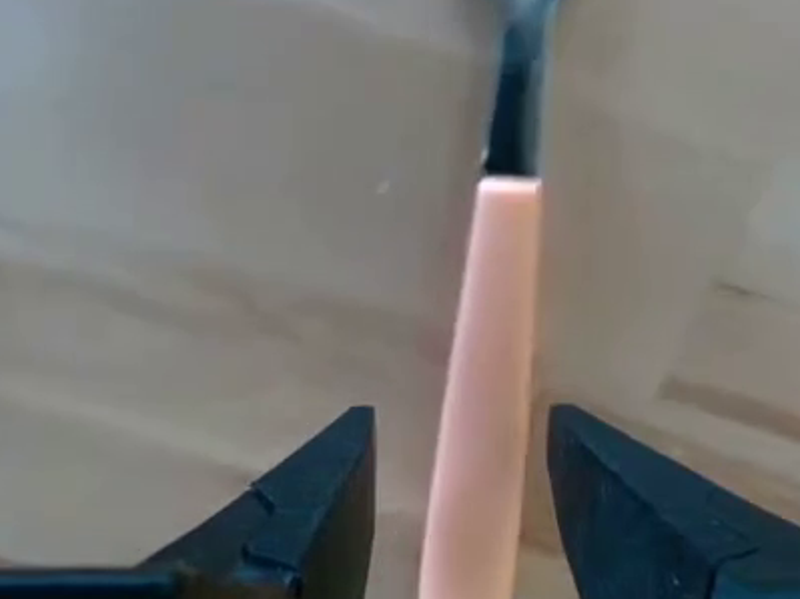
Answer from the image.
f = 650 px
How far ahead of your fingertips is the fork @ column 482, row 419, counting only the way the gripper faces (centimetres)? 1.4 cm
